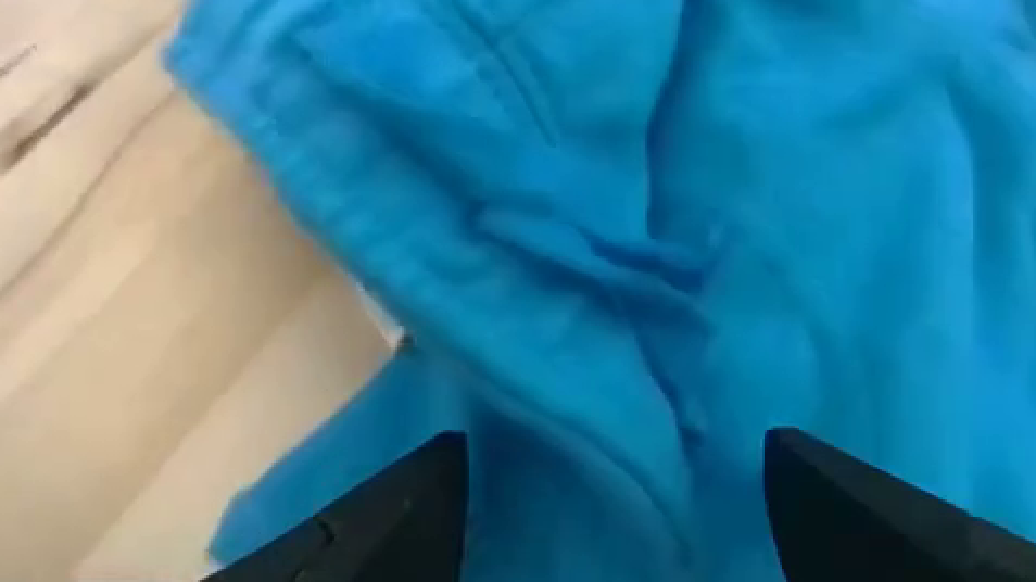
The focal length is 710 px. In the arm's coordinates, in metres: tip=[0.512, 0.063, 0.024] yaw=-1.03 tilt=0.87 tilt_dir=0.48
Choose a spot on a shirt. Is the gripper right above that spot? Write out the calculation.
Shirt: pixel (600, 378)
Where the gripper would land: (625, 465)
Gap right in the image ≈ -0.005 m
Gap up in the image ≈ 0.010 m
Image right, in the arm's axes = (cos(yaw), sin(yaw)) = (cos(-1.03), sin(-1.03)) = (0.515, -0.857)
Image up, in the arm's axes = (-sin(yaw), cos(yaw)) = (0.857, 0.515)
Move = gap right * image right + gap up * image up = -0.005 * (0.515, -0.857) + 0.010 * (0.857, 0.515) = (0.006, 0.009) m
Goal = tip + move = (0.512, 0.063) + (0.006, 0.009) = (0.518, 0.072) m
Distance to move = sqrt(0.006^2 + 0.009^2) = 0.011 m
Lined up (within 0.02 m)? 0.011 < 0.02, so yes
